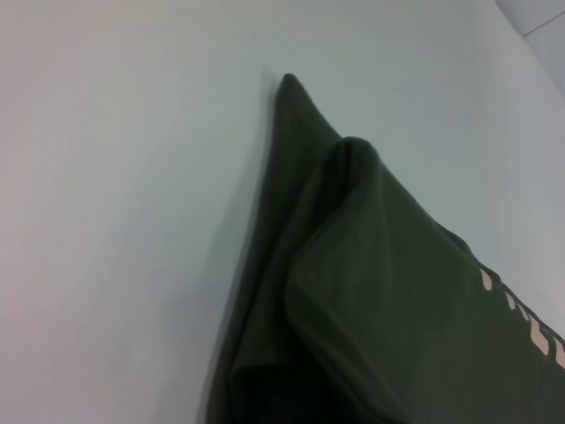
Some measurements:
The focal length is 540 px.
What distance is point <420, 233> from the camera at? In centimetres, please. Estimated at 31.2 centimetres.
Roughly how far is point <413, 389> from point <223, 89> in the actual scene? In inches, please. roughly 7.1 inches
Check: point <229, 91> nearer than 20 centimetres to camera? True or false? False.
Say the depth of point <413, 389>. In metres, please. Its depth is about 0.265 metres.
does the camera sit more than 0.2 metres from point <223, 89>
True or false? True.
